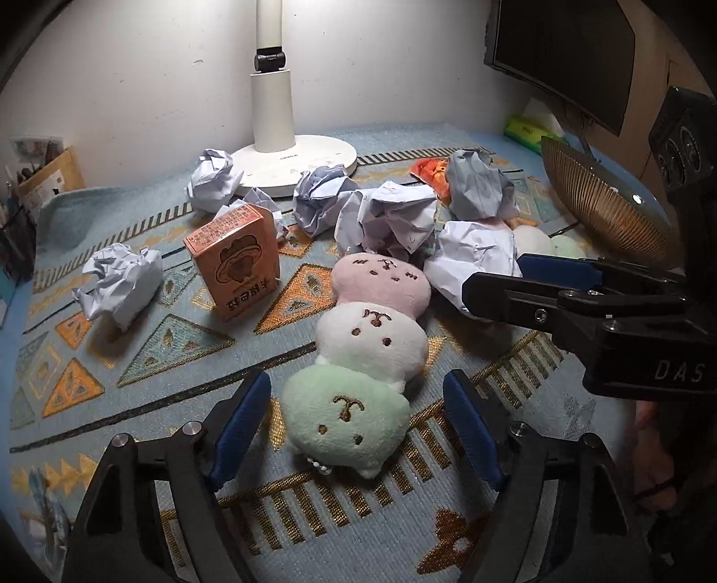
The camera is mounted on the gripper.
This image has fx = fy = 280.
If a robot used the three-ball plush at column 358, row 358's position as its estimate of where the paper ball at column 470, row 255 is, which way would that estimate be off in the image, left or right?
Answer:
left
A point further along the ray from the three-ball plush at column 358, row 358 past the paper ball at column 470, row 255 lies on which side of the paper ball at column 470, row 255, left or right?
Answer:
right
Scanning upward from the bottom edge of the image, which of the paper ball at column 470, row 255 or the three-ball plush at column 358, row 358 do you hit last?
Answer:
the paper ball
